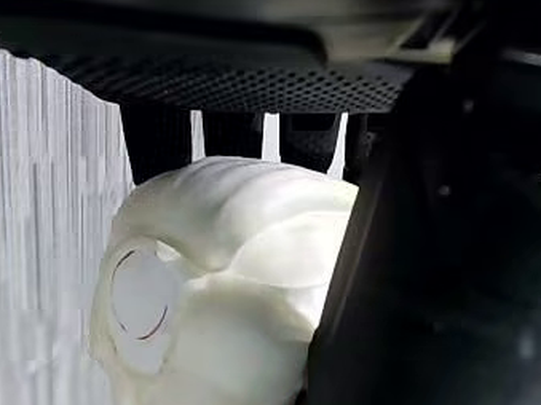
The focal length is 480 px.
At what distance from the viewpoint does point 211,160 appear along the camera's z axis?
0.116 metres

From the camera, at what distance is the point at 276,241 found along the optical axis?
99mm

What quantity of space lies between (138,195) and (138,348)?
0.037 meters

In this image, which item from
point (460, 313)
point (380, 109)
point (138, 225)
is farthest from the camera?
point (138, 225)

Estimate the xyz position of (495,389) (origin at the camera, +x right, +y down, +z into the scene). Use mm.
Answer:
(24, 20, 50)

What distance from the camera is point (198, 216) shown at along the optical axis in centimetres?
10.0

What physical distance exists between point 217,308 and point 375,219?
1.73 inches

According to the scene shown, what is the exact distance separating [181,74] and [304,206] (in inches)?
1.61

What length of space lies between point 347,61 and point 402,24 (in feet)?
0.033

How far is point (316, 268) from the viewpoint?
9.6 cm

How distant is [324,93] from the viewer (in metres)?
0.082

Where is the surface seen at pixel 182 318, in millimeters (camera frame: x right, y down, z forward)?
(-16, 22, 89)

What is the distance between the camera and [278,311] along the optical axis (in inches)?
3.39

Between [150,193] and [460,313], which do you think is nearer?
[460,313]

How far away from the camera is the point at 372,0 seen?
52mm

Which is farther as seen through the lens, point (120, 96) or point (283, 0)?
point (120, 96)

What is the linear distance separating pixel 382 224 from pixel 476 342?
1.6 cm

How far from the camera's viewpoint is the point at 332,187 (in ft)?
0.364

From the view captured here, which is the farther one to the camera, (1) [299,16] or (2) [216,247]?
(2) [216,247]

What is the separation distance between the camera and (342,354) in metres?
0.058

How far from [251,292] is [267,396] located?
0.019 m

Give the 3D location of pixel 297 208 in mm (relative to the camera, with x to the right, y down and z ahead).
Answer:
(6, 2, 105)

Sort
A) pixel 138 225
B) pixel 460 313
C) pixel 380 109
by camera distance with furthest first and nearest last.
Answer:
pixel 138 225 > pixel 380 109 > pixel 460 313
